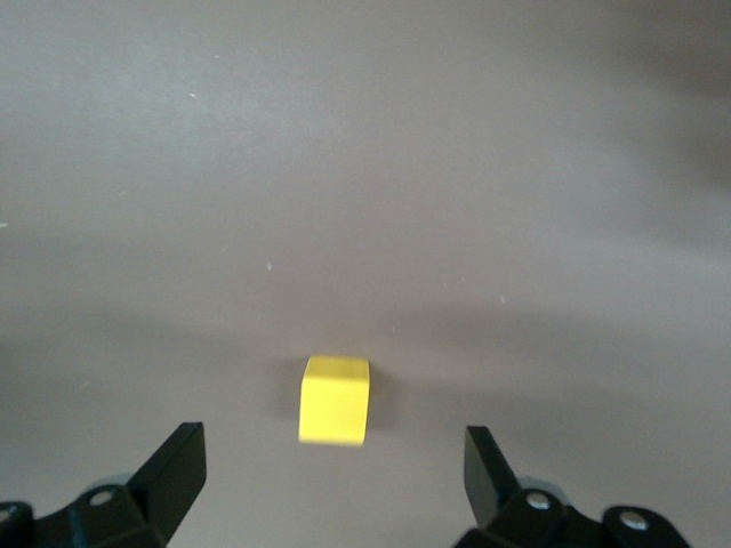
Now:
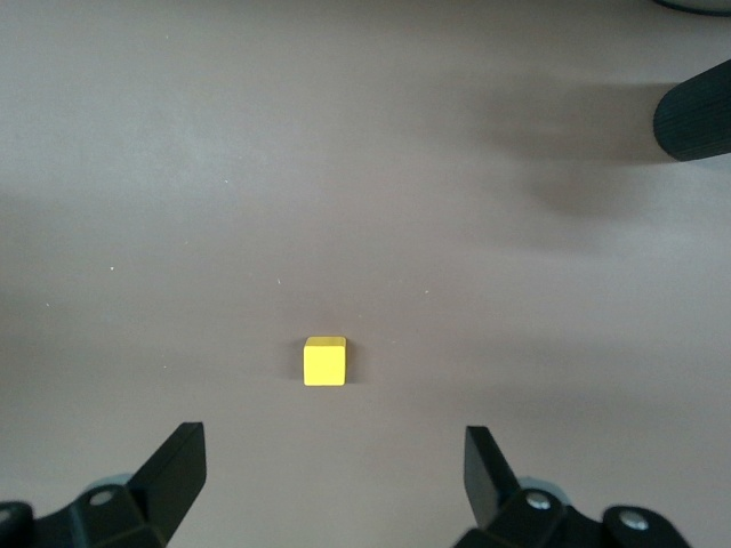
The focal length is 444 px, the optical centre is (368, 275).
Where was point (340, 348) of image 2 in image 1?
[363, 385]
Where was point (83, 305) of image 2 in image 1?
out of view
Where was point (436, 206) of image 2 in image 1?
[533, 162]
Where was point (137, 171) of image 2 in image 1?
[45, 68]
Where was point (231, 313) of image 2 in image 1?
[191, 310]
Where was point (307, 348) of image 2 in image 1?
[309, 382]
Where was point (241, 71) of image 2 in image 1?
out of view
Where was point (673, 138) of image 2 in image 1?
out of view
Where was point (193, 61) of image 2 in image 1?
out of view
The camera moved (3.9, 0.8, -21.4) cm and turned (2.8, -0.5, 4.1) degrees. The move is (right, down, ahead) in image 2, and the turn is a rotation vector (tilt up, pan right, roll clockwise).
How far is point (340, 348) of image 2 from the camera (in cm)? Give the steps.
Same point in image 1: (363, 385)
Lens distortion: small
Corrected for the turn = (363, 385) rotated by (-2.8, 0.5, -4.1) degrees = (376, 408)
Shift in y = 408 - 348 = 60 px
Pixels from centre = 408 - 275 = 133 px
Depth = (focal length · move down - pixels from centre · move ahead) / shift = (444 · 0.8 - 133 · (-21.4)) / 60 = (355.2 - (-2846.2)) / 60 = 3201.4 / 60 = 53.4 cm
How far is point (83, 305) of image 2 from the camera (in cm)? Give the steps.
Same point in image 1: out of view, so can't triangulate
Depth ≈ 58.4 cm
